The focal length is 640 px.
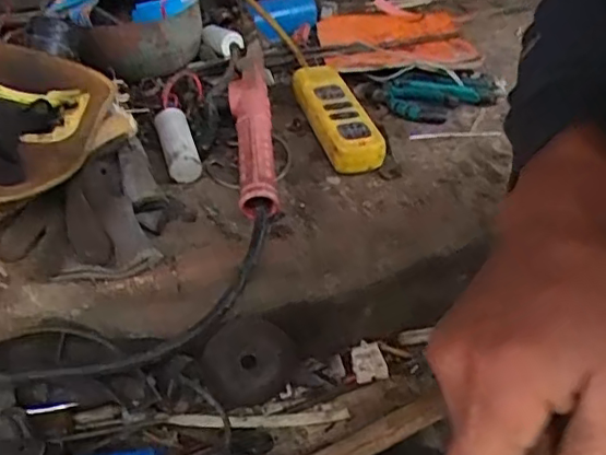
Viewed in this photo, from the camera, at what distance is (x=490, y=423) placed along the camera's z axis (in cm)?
21.8

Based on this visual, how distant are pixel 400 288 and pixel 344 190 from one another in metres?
0.116

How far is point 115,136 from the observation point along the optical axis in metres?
0.639

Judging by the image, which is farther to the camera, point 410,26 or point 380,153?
point 410,26

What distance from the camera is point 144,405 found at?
0.577 m

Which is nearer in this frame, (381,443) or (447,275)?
(381,443)

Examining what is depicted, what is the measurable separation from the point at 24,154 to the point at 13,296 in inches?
5.49

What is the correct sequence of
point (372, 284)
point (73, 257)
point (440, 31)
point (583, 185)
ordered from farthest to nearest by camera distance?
point (440, 31) → point (372, 284) → point (73, 257) → point (583, 185)

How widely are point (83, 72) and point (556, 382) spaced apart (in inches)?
25.74

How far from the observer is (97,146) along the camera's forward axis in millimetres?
622

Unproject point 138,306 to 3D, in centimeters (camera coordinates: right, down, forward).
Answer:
(-15.6, 7.5, 60.1)

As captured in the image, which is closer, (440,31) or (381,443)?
(381,443)

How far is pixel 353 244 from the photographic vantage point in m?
0.647

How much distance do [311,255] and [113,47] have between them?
38.7 cm

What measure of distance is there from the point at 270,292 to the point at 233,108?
0.223 metres

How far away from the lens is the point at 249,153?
2.149 ft

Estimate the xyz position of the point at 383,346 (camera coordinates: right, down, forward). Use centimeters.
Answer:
(8.7, 12.8, 69.2)

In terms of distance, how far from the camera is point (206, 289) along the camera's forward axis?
61.4cm

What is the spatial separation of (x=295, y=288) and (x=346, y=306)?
0.061 m

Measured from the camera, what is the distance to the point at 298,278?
631 millimetres

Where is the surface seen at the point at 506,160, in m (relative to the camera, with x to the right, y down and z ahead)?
(0.219, -0.072, 0.695)

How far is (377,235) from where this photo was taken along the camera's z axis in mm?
648

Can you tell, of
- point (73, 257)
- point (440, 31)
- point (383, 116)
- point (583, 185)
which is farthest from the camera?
point (440, 31)
